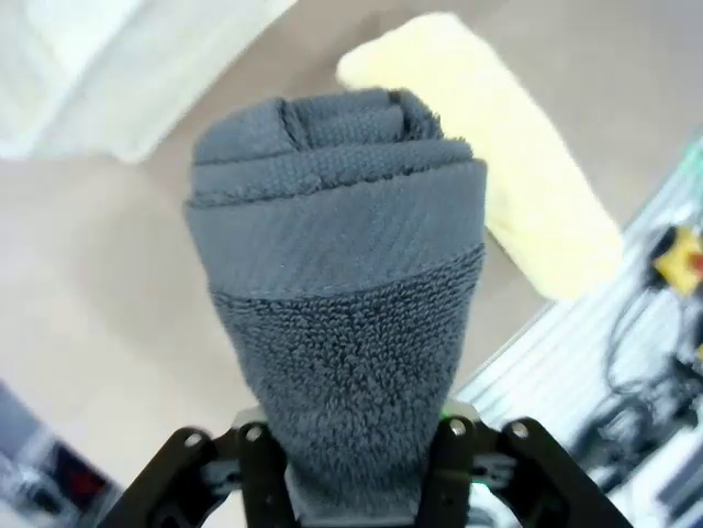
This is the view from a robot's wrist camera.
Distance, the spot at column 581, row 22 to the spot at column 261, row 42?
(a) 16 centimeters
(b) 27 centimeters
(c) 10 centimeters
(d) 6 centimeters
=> (b)
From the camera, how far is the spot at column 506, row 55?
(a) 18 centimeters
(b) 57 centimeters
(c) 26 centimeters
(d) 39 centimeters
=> (c)
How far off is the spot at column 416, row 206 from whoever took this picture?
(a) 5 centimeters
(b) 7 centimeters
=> (b)
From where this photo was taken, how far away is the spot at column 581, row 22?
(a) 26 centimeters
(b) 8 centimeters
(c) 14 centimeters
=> (a)
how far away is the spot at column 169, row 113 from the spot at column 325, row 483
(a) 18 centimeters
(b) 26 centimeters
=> (b)
